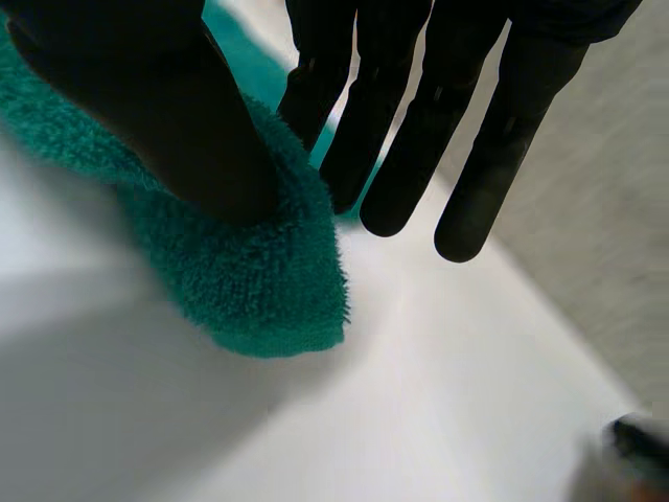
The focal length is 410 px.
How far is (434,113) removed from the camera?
131mm

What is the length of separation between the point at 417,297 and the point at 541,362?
175 millimetres

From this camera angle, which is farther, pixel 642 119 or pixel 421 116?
pixel 642 119

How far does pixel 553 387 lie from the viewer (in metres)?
0.36

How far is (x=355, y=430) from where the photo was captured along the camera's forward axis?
18.2 cm

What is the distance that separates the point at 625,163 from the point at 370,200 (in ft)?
1.67

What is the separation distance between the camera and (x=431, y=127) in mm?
132

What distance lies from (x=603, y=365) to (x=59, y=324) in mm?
613

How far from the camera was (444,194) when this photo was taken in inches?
21.93

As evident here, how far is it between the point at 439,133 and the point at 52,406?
140 mm

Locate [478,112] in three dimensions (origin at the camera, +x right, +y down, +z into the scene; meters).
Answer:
(0.207, -0.190, 0.577)

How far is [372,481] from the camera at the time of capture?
0.564 feet

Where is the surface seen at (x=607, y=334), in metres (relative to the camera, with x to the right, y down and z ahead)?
(0.361, 0.113, 0.532)

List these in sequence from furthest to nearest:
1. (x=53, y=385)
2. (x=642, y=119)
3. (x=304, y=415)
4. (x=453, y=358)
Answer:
1. (x=642, y=119)
2. (x=453, y=358)
3. (x=304, y=415)
4. (x=53, y=385)

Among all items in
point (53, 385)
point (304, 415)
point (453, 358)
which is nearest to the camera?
point (53, 385)

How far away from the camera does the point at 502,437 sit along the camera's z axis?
252mm

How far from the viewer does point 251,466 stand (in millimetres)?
140

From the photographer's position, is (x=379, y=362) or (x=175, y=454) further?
(x=379, y=362)

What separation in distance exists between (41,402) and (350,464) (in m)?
0.12

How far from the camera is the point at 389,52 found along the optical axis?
0.13 metres

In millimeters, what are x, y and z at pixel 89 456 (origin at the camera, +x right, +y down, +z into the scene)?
(-66, 57, 111)

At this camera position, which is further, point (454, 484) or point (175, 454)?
point (454, 484)

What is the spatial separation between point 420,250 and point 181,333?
243 millimetres
